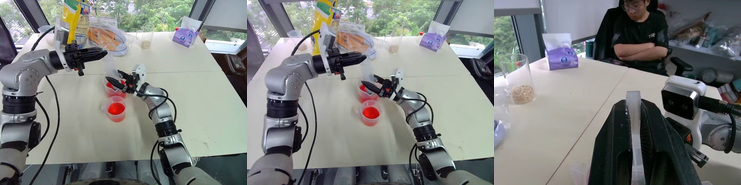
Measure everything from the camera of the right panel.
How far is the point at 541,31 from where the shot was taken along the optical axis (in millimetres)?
780

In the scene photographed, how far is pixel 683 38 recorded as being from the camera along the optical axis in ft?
4.61

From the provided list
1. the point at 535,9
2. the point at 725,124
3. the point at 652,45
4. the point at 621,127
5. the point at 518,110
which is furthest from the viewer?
the point at 652,45

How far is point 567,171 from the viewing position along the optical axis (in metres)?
0.28

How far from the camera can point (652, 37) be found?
1.11 m

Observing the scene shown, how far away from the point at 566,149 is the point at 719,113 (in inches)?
11.20

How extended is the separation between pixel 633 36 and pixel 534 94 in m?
0.87

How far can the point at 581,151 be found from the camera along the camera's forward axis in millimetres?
319

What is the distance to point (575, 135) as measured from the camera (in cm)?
35.1

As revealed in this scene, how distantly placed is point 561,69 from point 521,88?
0.24 metres

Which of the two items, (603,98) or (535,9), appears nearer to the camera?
(603,98)

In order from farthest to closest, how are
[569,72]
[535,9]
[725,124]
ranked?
1. [535,9]
2. [569,72]
3. [725,124]

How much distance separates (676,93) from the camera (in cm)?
17.1

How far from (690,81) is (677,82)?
0.01 meters

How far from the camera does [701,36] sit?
4.528 feet

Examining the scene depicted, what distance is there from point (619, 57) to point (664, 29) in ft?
1.27

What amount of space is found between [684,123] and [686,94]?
5.0 centimetres

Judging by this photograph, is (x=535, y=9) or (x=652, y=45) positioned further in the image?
(x=652, y=45)

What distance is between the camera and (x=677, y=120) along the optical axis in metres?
0.20

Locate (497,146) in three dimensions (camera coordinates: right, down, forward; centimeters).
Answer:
(-24.6, 10.9, 30.7)

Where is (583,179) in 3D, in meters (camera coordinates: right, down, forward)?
(-0.059, 0.152, 0.266)

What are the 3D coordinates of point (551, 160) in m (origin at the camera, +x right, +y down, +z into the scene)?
(-0.128, 0.132, 0.294)

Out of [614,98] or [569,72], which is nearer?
[614,98]
